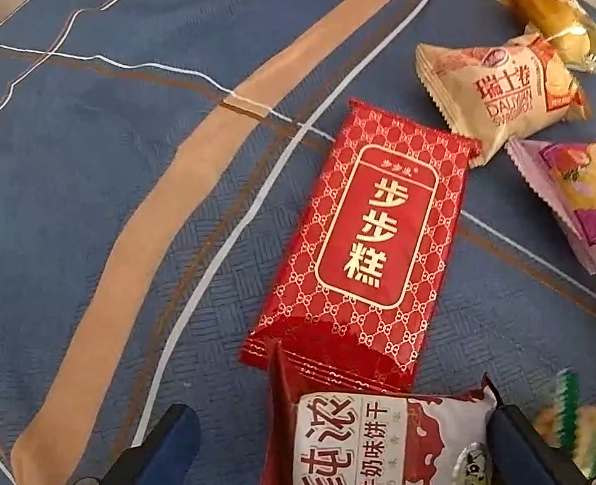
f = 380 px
Between the red milk-biscuit pack at [373, 464] and the bench at [65, 189], the one lying at greater depth is the bench.
Between pixel [514, 87] and pixel [188, 52], the one lying at greater depth is pixel [188, 52].
Measured from the camera, pixel [447, 196] is 13.7 centimeters away.
Pixel [185, 187] has a depth from the camera of 15.5 centimeters.
Pixel [220, 267] sits 14.0 centimeters from the camera.
The range from the camera to pixel [67, 310] is 13.4 centimeters.
Straight-line distance, the bench at [65, 189] to the red milk-biscuit pack at [373, 464]: 17.6 centimeters.
The estimated depth of pixel [442, 153] from the camera is 14.2 centimeters.
